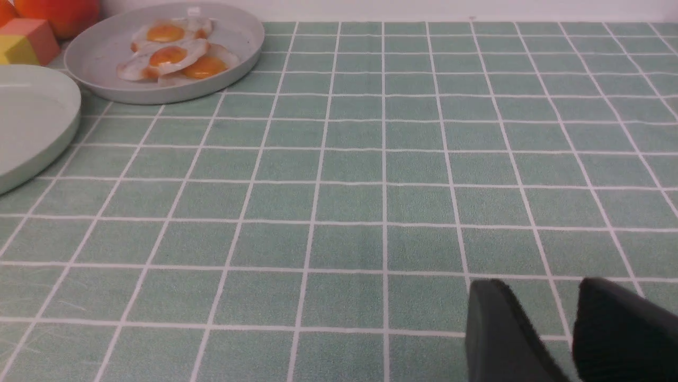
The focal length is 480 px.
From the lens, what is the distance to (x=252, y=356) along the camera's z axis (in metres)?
0.251

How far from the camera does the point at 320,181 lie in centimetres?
34.9

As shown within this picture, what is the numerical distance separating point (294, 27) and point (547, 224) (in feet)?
1.173

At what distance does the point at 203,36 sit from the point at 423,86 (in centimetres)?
24.1

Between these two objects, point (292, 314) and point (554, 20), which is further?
point (554, 20)

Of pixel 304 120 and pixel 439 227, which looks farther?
pixel 304 120

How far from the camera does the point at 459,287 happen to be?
28.0 cm

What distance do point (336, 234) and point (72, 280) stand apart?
0.160 m

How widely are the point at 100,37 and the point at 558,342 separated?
501mm

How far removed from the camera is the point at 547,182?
1.135 feet

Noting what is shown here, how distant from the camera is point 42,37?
470 millimetres

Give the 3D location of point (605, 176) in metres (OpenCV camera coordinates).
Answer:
(0.185, -0.017, 0.349)

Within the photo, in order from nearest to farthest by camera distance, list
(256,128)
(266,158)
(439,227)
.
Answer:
1. (439,227)
2. (266,158)
3. (256,128)

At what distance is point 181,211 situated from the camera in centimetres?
32.9

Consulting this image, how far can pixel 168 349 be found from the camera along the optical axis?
25.4 cm

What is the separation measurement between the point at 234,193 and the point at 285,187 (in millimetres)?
36

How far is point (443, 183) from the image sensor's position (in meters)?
0.346

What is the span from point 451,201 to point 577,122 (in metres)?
0.149

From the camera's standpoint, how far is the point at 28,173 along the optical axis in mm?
346

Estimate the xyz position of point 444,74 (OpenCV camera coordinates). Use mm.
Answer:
(91, -119, 458)

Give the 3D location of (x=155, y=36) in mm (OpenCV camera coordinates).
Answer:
(-201, -169, 500)

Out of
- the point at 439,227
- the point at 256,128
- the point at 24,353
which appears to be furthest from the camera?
the point at 256,128

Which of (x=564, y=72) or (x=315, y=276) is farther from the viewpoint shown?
(x=564, y=72)
